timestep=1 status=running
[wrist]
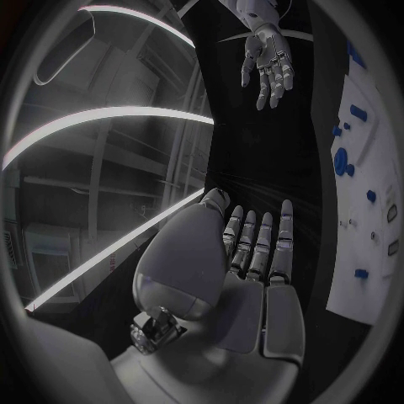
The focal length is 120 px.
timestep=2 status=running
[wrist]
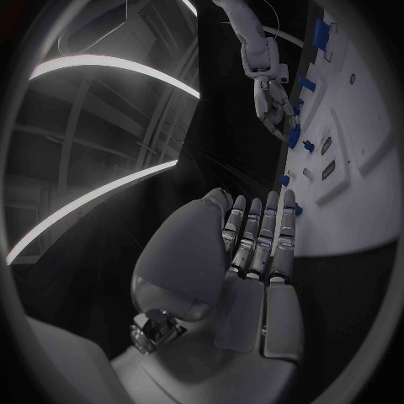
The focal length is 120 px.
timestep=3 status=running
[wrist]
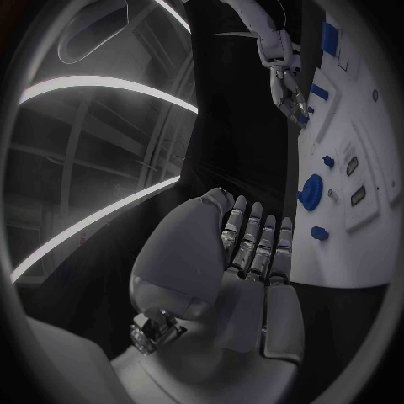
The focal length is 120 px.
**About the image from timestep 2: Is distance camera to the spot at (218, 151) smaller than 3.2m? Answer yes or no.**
yes

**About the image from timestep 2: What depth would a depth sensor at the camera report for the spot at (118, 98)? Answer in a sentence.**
The depth of the spot at (118, 98) is 1.31m.

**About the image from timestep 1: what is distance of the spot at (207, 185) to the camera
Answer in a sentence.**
Along the camera's viewing axis, the spot at (207, 185) is 1.57m out.

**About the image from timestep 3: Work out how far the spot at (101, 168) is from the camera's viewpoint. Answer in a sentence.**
In camera coordinates, the spot at (101, 168) has a depth of 1.47m.

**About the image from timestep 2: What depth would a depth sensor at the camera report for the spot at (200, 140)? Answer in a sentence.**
Relative to the camera, the spot at (200, 140) sits at a depth of 1.45m.

